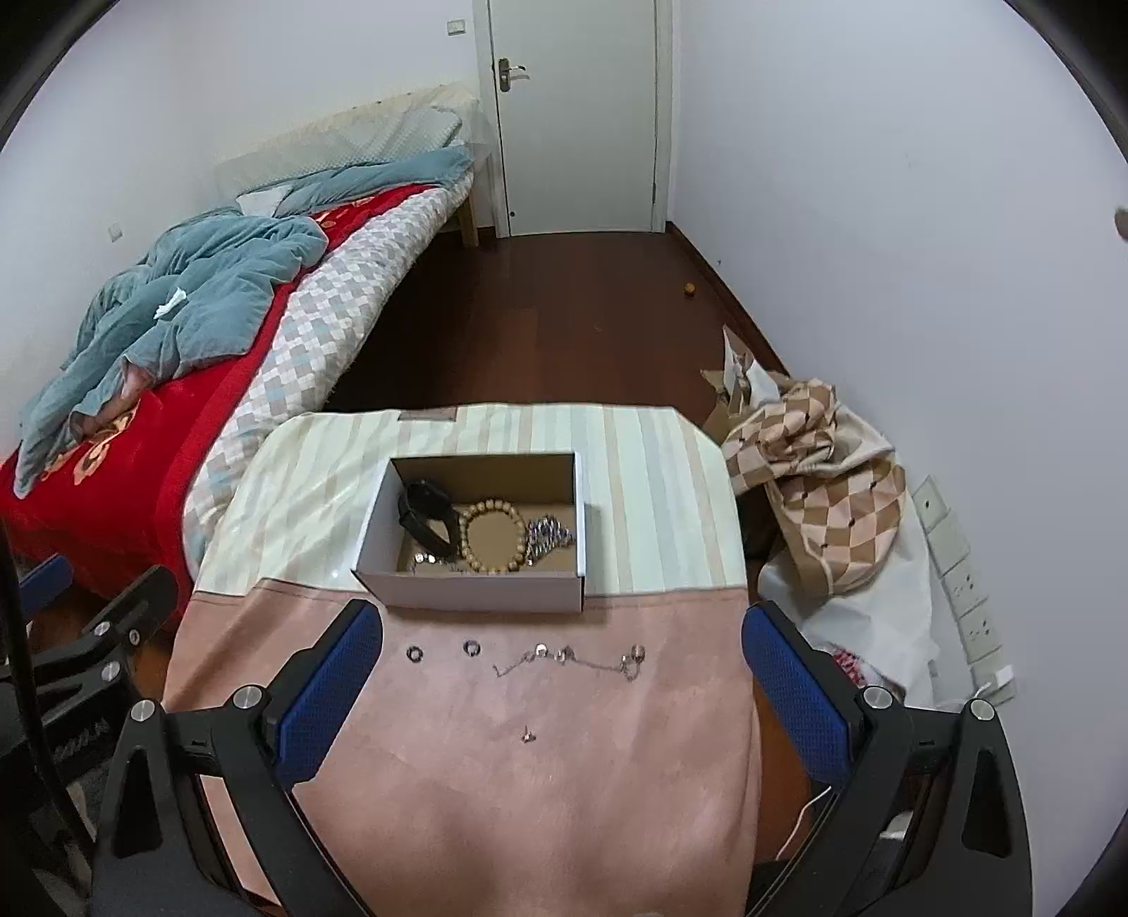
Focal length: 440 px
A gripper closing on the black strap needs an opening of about 73 millimetres.
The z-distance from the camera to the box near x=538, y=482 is 400 millimetres.
